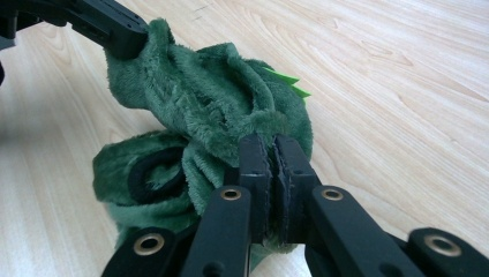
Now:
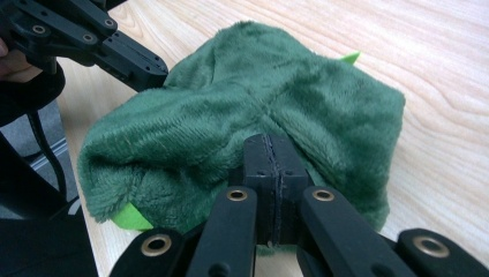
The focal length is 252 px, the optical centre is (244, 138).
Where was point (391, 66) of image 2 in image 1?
hidden
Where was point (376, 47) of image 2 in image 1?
hidden
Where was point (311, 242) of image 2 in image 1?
on the gripper
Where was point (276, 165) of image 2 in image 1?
on the gripper
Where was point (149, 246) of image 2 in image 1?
on the gripper
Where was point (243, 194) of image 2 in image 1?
on the gripper
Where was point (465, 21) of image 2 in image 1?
[361, 94]
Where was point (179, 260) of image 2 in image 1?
on the gripper
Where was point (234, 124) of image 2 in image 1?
moved
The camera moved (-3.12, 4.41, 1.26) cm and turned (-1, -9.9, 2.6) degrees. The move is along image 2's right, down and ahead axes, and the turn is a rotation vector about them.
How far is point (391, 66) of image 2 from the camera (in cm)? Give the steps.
In image 1: hidden, so can't triangulate
Estimated depth: about 19.8 cm
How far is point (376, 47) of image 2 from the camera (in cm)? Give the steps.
In image 1: hidden, so can't triangulate
Estimated depth: about 21.4 cm
